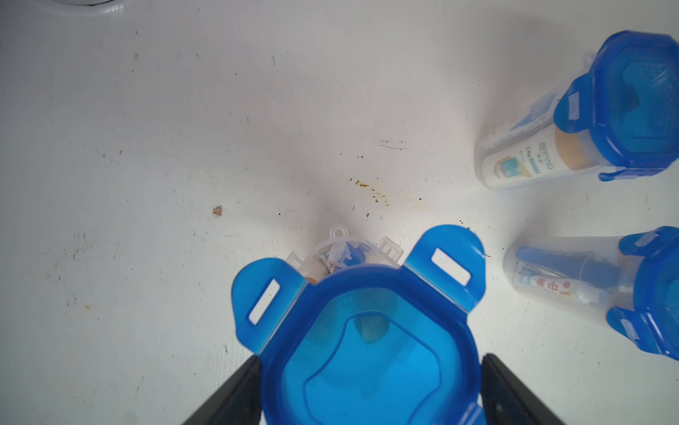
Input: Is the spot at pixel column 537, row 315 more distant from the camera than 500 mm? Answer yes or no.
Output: no
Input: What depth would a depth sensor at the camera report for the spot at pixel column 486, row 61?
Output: About 305 mm.
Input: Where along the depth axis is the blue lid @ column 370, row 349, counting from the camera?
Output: I'd say 90 mm.
